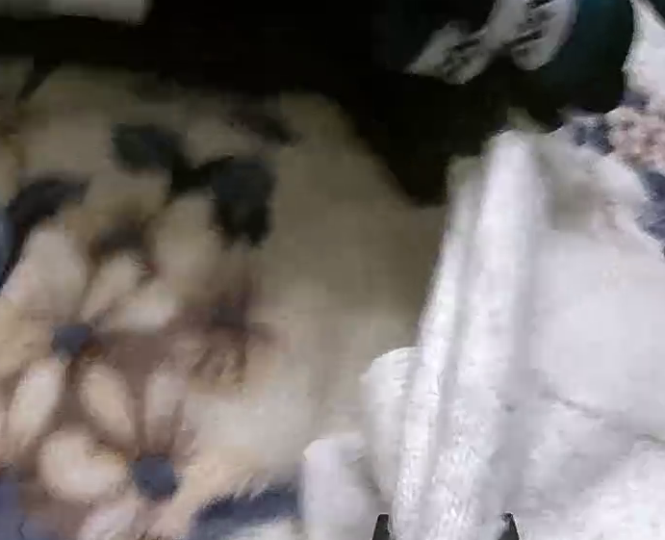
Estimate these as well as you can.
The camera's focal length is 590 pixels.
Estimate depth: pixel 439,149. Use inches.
about 8.2 in
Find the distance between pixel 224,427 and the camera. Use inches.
about 6.3 in
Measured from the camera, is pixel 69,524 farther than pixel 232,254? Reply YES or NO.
NO
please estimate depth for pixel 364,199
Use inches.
about 8.1 in
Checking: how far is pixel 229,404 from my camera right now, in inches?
about 6.4 in
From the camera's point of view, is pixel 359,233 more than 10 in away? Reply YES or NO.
NO
